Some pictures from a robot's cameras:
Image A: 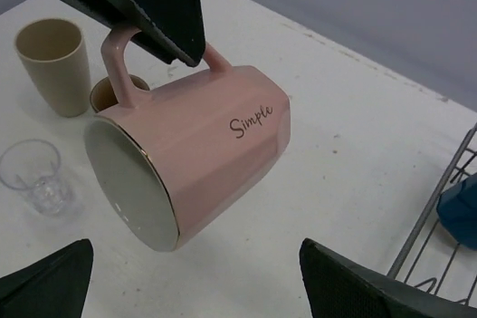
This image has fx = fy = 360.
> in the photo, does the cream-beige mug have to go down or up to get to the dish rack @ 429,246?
down
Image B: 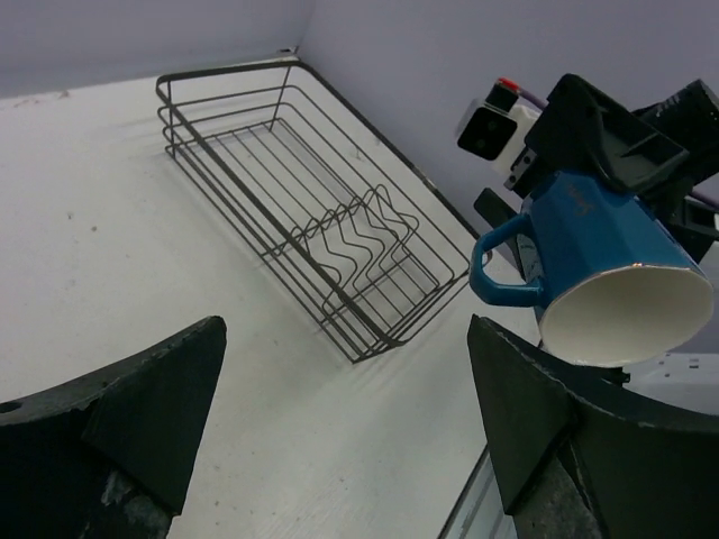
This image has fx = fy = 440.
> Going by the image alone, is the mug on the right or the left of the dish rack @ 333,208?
right
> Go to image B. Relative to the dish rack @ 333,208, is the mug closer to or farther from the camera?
closer
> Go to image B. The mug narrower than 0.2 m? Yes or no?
yes
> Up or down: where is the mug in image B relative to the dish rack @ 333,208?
down
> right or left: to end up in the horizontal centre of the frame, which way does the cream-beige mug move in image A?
right
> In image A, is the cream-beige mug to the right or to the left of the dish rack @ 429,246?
left
